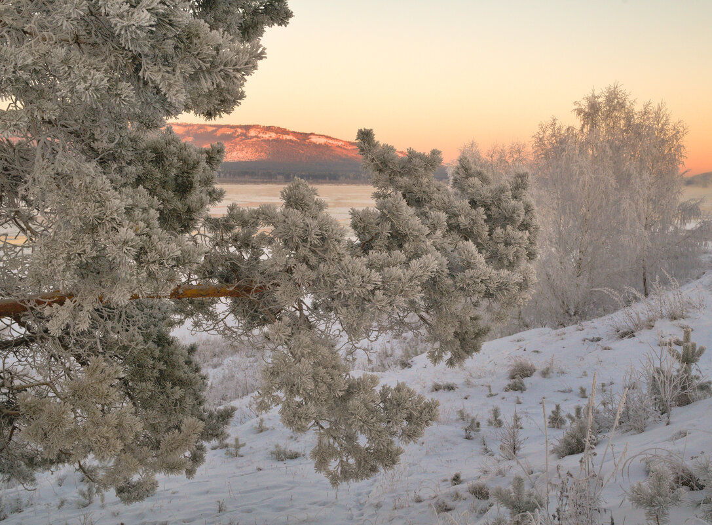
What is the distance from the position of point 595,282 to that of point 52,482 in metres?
13.1

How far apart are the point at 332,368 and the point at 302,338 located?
311 mm

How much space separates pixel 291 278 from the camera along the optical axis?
10.1ft

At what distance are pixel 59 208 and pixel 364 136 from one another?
8.02 feet

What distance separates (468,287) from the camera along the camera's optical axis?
3.09 m

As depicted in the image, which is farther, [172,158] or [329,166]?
[329,166]

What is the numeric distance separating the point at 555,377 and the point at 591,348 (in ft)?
3.63

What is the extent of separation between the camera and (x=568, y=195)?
479 inches

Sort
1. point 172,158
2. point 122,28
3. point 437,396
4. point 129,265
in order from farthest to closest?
point 437,396 > point 172,158 > point 129,265 > point 122,28

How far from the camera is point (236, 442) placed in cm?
757

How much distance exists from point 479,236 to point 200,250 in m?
2.40

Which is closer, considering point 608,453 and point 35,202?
point 35,202

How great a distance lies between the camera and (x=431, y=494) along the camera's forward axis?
14.8 feet

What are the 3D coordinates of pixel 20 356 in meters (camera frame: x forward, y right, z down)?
(3.90, -2.97, 0.84)

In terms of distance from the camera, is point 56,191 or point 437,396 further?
point 437,396

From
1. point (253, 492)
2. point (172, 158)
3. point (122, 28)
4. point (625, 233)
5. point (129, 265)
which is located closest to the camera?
point (122, 28)

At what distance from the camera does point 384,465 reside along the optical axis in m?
3.08

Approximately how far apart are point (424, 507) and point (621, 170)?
12454 millimetres

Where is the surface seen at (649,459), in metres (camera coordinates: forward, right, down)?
(3.09, 2.06, 1.38)

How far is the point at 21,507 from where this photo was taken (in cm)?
598

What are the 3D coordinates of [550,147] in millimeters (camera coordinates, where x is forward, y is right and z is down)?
(13008, 5752, -3409)

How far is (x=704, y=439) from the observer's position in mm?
3205

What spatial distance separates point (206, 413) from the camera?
5262mm
